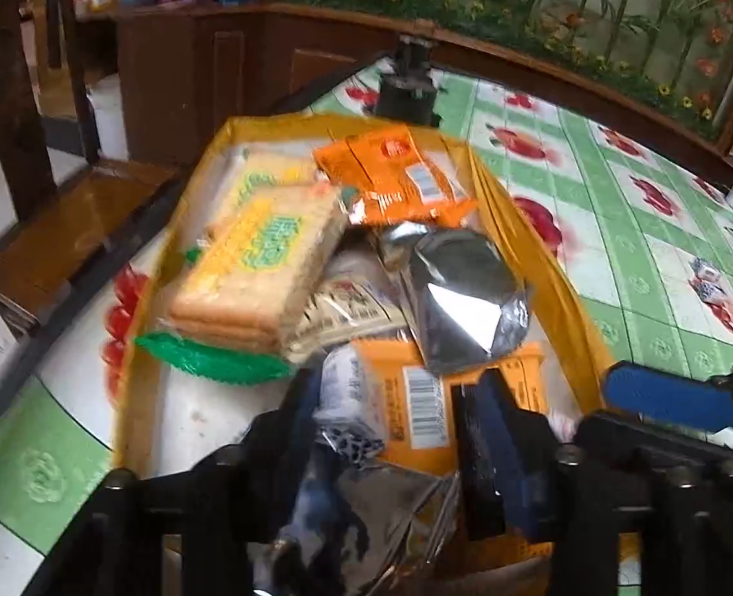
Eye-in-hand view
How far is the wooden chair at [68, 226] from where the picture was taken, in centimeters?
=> 57.5 cm
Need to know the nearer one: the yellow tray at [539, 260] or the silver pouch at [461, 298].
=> the silver pouch
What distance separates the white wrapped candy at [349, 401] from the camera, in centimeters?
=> 10.9 cm
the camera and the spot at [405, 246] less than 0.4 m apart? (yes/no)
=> yes
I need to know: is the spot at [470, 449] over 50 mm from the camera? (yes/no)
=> yes
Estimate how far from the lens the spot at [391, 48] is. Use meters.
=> 1.099 m
